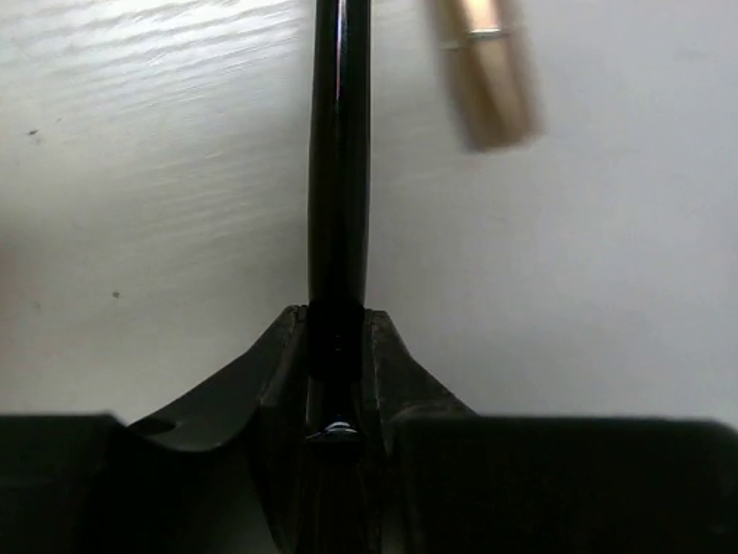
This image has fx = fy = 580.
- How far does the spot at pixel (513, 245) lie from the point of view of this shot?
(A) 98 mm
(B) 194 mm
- (B) 194 mm
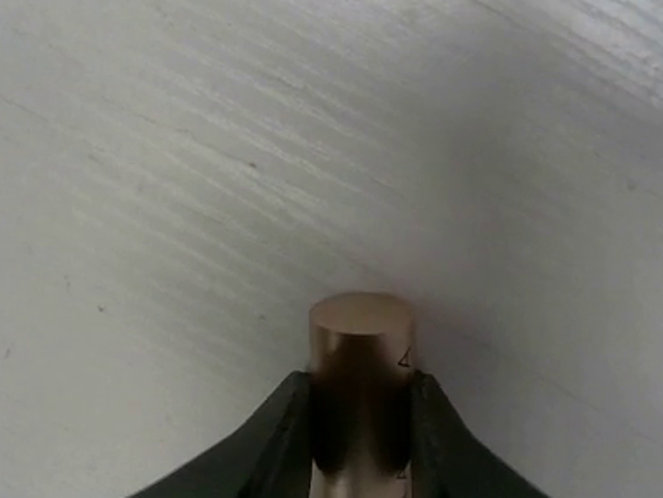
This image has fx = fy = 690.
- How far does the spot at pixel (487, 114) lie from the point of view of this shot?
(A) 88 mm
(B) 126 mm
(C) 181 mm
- (B) 126 mm
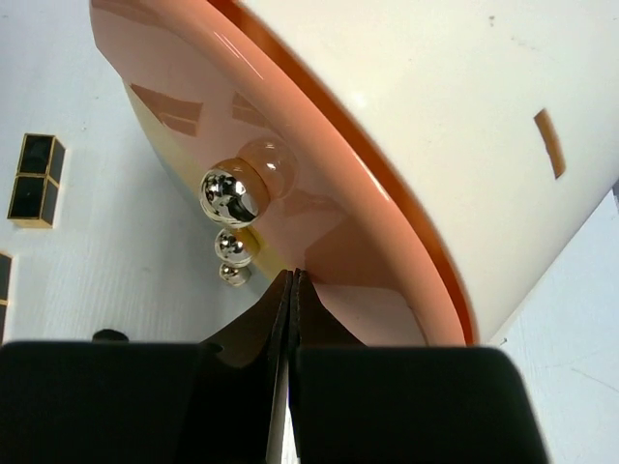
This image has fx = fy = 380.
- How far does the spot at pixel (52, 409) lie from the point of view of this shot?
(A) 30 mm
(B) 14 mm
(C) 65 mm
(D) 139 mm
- (A) 30 mm
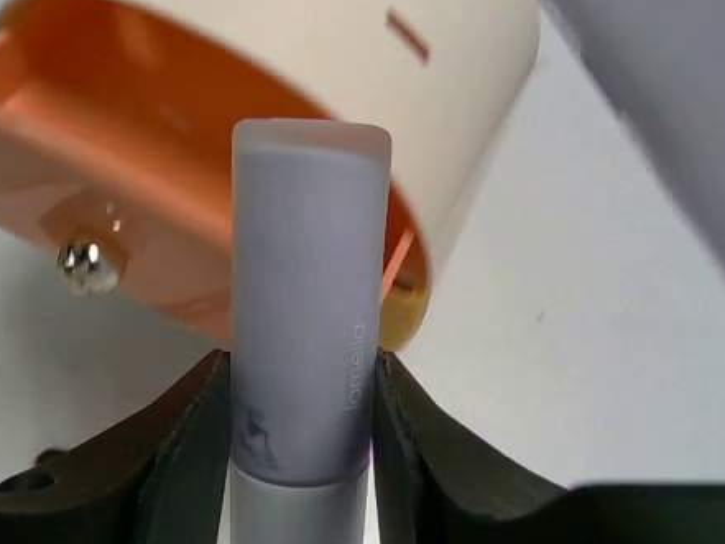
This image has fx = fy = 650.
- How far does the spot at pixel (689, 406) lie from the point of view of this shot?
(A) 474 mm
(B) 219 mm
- (A) 474 mm
